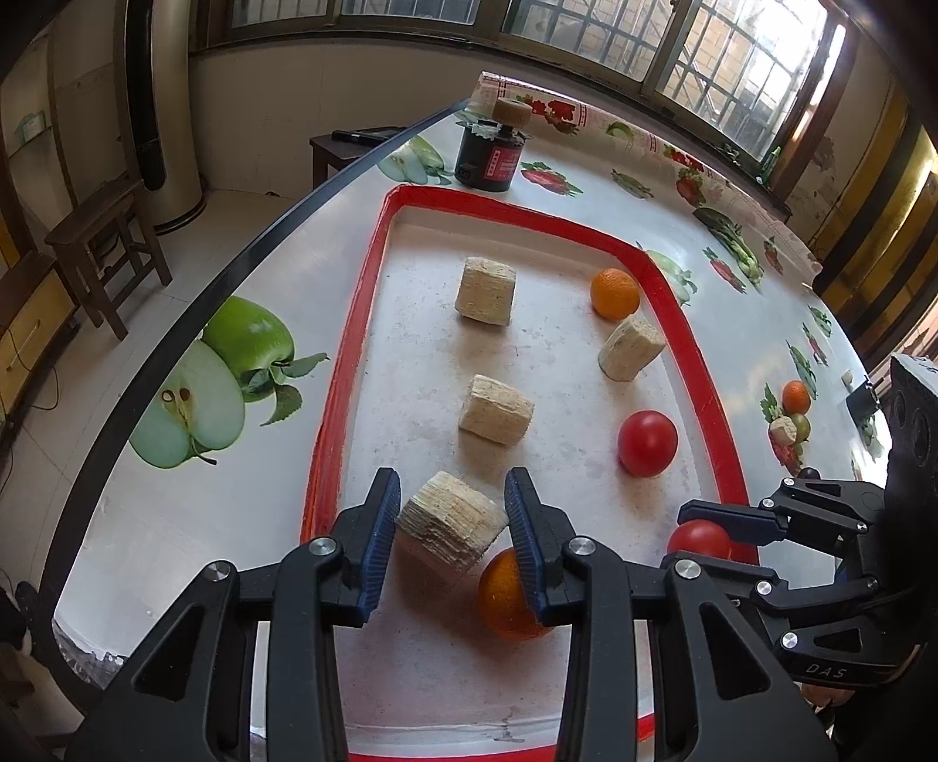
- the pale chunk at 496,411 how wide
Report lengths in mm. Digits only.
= 27
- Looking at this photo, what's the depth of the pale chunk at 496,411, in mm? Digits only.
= 142
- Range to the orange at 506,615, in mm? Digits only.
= 94
